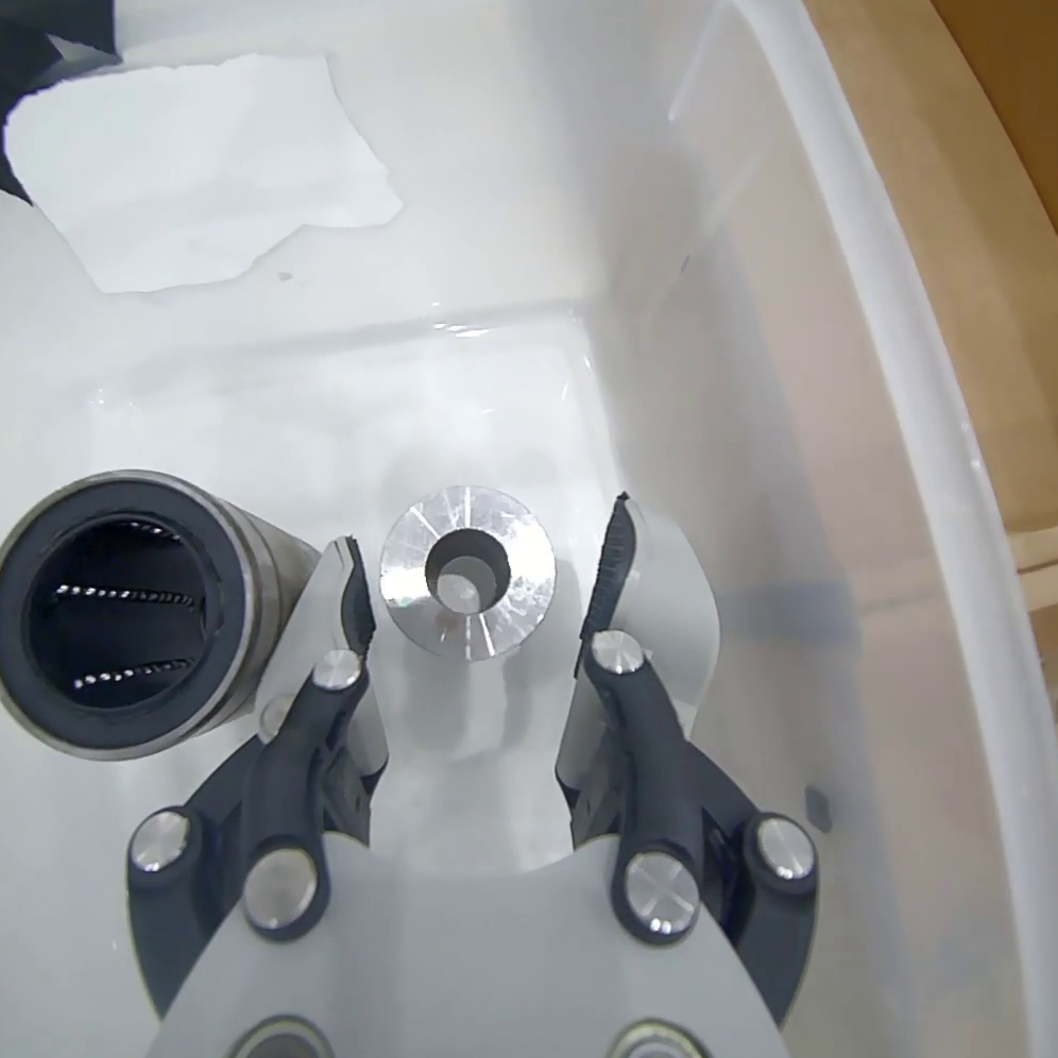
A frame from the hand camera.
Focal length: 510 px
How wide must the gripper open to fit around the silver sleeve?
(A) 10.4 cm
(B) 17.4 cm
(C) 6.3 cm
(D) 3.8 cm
(D)
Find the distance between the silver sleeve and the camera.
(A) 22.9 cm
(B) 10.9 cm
(B)
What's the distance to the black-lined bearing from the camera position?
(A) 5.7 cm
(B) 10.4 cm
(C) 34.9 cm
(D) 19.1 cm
(B)
